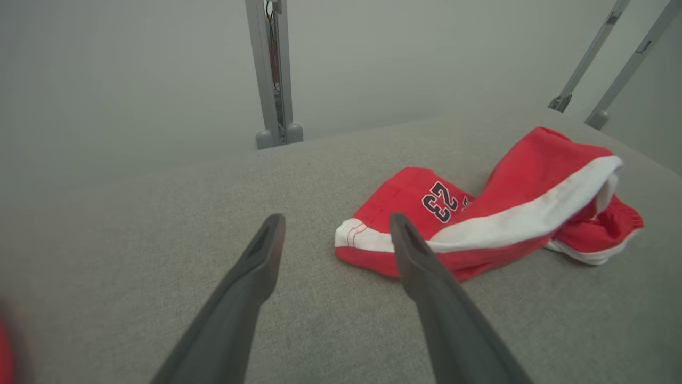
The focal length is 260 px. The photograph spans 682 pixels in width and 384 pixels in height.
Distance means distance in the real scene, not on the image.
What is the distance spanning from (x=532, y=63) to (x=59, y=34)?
1.10 meters

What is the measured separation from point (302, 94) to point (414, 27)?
0.29m

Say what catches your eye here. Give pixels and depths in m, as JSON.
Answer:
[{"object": "garment", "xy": [479, 218], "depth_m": 0.195}]

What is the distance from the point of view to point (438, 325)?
64mm

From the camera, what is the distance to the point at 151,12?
0.39m

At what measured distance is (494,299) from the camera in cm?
20.8

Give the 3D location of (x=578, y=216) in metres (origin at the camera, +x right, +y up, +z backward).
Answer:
(0.210, -0.011, -0.225)

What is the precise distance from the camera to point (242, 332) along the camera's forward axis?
0.219 feet

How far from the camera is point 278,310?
0.627ft

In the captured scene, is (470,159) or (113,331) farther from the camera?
(470,159)

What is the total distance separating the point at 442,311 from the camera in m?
0.07

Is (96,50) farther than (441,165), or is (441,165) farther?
(96,50)

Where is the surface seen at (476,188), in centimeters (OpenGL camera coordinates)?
(15.8, 1.9, -30.5)

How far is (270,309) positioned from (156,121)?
0.50m

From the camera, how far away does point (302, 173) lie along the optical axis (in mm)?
314

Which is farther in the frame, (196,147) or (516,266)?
(196,147)

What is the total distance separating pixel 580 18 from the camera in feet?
2.33

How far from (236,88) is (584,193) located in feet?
1.84
